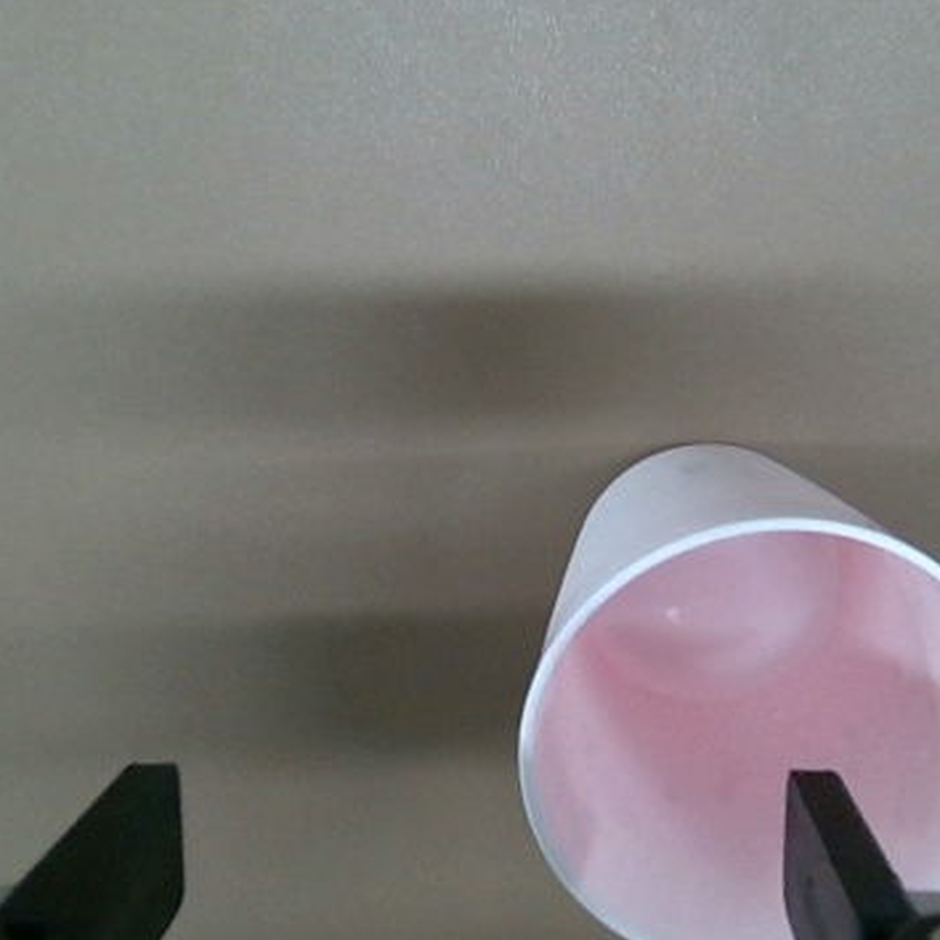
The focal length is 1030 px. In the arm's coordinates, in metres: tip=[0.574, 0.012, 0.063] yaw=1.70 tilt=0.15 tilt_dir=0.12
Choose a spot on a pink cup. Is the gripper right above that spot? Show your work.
Pink cup: pixel (747, 633)
Where the gripper would land: (507, 605)
Error right in the image ≈ 0.054 m
Error up in the image ≈ -0.006 m
Image right, in the arm's axes = (cos(yaw), sin(yaw)) = (cos(1.70), sin(1.70)) = (-0.129, 0.992)
Image up, in the arm's axes = (-sin(yaw), cos(yaw)) = (-0.992, -0.129)
Move = error right × image right + error up × image up = 0.054 × (-0.129, 0.992) + (-0.006) × (-0.992, -0.129) = (-0.001, 0.054) m
Goal = tip + move = (0.574, 0.012) + (-0.001, 0.054) = (0.573, 0.066) m
Length of the move = √((-0.001)² + 0.054²) = 0.054 m
Lined up (within 0.02 m)? 0.054 ≥ 0.02, so no
